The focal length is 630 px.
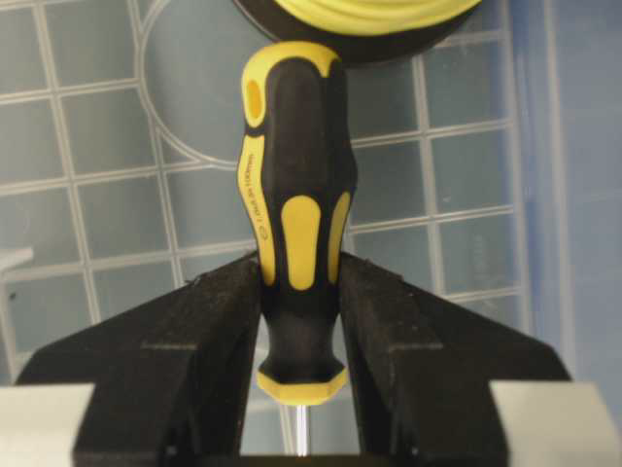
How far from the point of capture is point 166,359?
0.087 metres

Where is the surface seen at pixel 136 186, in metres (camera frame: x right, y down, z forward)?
(-0.051, -0.017, 0.187)

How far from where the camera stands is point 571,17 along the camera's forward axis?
0.192 m

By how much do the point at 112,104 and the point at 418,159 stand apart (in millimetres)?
94

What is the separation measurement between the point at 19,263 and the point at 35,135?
0.126 ft

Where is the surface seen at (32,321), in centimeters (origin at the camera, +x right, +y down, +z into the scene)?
(-8.4, 2.4, 19.3)

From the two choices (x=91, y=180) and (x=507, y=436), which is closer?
(x=507, y=436)

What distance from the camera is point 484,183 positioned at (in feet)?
0.654

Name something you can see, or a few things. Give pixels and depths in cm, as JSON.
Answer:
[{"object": "screwdriver", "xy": [293, 215], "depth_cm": 12.5}]

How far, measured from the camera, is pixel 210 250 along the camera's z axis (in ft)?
0.624

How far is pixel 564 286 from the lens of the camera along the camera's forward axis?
204 millimetres

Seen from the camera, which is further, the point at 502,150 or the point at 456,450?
the point at 502,150

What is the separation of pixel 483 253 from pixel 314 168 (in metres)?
0.098

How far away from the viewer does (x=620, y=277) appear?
8.03 inches

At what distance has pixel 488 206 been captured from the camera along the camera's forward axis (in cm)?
20.0

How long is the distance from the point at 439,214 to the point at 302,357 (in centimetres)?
8.4

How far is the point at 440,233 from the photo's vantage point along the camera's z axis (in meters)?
0.201
